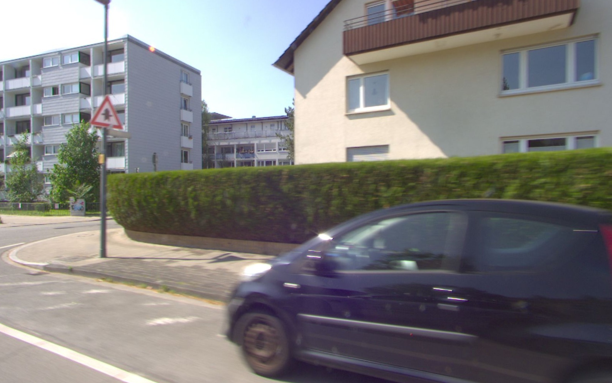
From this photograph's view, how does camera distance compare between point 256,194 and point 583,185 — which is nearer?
point 583,185

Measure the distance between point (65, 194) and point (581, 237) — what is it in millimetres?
29923

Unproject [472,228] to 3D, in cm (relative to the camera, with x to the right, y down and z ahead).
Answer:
(111, 24, 260)

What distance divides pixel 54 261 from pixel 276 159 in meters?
57.5

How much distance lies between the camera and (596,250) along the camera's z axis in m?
2.29

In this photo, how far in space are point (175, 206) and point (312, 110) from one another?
845 cm

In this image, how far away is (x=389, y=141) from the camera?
14711mm

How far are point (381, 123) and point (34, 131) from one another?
36.1m

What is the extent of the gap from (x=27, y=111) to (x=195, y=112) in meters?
16.3

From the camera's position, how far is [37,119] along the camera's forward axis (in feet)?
117

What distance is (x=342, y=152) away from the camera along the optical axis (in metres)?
15.6

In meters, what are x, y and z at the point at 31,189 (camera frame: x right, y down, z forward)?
(-22.73, -0.15, 29.87)

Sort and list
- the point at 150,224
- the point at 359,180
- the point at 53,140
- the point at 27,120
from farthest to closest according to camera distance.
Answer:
the point at 27,120
the point at 53,140
the point at 150,224
the point at 359,180

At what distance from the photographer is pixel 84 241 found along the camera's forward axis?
442 inches

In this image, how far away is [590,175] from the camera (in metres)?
5.63

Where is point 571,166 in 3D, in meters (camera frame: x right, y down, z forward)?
(3.84, -0.34, 5.76)

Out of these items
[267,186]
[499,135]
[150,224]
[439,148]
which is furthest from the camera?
[439,148]

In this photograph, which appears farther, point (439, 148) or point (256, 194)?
point (439, 148)

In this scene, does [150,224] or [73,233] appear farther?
[73,233]

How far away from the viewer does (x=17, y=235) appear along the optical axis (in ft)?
41.9

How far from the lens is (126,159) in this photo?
1249 inches

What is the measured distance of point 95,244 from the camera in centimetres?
1059

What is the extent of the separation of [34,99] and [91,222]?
83.1 feet
